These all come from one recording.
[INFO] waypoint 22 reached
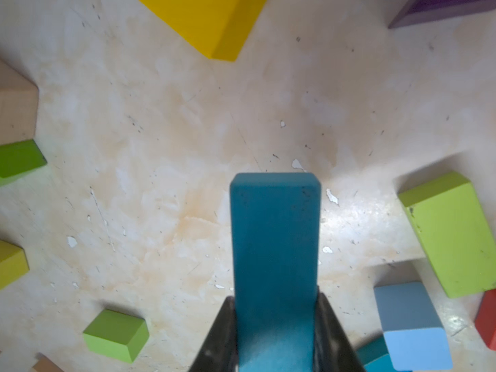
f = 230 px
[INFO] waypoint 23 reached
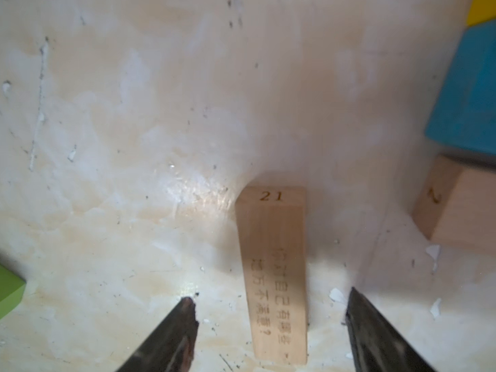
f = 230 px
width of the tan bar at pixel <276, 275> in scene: 0.025 m
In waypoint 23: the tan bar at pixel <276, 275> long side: 0.078 m
